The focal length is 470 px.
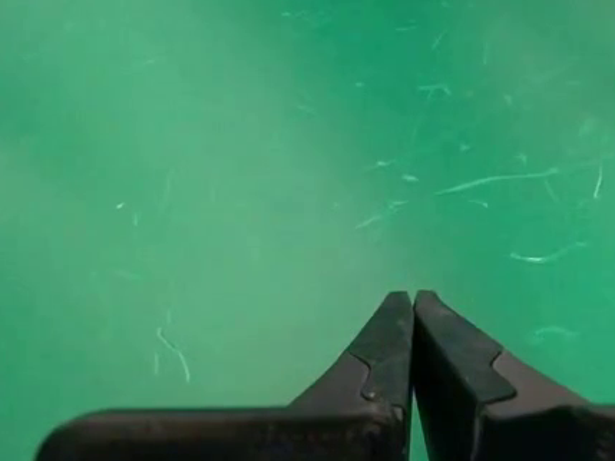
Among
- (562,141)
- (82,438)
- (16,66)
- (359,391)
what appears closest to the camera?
(82,438)

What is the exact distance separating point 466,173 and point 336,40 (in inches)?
3.35

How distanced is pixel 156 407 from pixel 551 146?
15.2 centimetres

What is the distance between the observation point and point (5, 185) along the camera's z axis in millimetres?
214

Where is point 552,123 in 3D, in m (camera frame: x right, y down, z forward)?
(0.083, -0.036, 0.147)

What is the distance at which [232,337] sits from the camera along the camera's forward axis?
0.150 metres

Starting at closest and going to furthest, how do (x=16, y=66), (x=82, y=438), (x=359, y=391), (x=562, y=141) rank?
(x=82, y=438), (x=359, y=391), (x=562, y=141), (x=16, y=66)

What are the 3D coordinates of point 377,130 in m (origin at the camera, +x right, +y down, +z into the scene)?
(0.026, -0.036, 0.167)

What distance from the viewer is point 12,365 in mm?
172

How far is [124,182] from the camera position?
193 mm

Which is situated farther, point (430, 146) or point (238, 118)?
point (238, 118)

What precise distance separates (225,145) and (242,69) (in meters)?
0.039

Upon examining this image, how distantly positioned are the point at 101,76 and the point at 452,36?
160 millimetres

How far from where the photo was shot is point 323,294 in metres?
0.147

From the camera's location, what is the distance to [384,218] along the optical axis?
0.151 meters

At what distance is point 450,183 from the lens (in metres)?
0.149

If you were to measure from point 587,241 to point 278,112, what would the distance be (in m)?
0.120

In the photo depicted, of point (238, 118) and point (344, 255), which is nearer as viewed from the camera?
point (344, 255)

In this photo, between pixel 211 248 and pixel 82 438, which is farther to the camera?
pixel 211 248

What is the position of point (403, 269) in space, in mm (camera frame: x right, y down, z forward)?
(30, 12, 142)

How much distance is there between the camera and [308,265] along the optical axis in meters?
0.152

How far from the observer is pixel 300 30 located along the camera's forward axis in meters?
0.202

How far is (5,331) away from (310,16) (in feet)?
0.563
